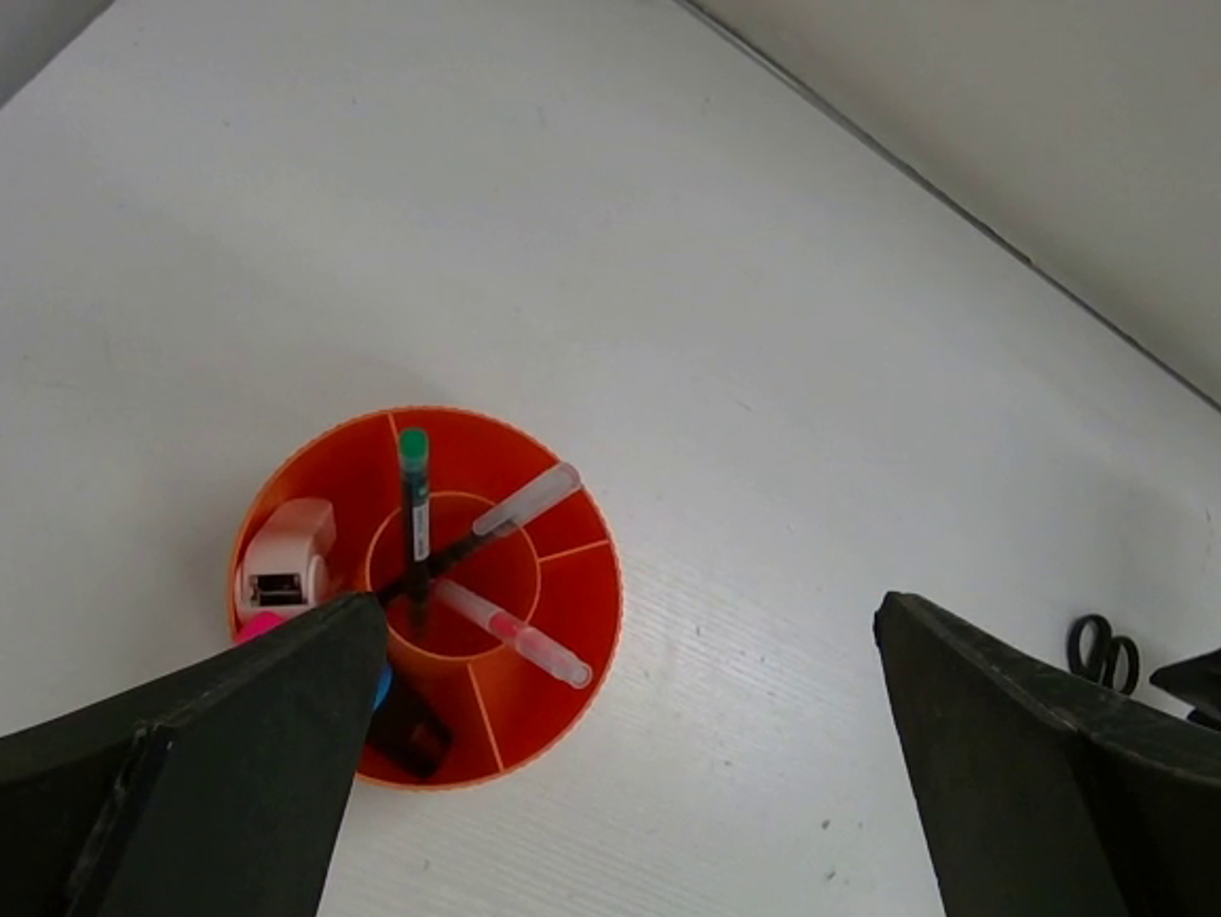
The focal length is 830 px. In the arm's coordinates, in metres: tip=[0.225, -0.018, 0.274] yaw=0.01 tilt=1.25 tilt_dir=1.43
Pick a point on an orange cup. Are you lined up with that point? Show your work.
Orange cup: at (442, 660)
Going straight down, the gripper lands at: (438, 710)
Offset right in the image ~ -0.008 m
Offset up in the image ~ 0.013 m
Image right, in the arm's axes = (cos(yaw), sin(yaw)) = (cos(0.01), sin(0.01)) = (1.000, 0.010)
Image up, in the arm's axes = (-sin(yaw), cos(yaw)) = (-0.010, 1.000)
Move = offset right * image right + offset up * image up = -0.008 * (1.000, 0.010) + 0.013 * (-0.010, 1.000) = (-0.008, 0.013) m
New position = tip + move = (0.225, -0.018) + (-0.008, 0.013) = (0.217, -0.005) m
Distance to move = sqrt((-0.008)**2 + 0.013**2) = 0.015 m
Lined up (within 0.02 m)? 0.015 < 0.02, so yes
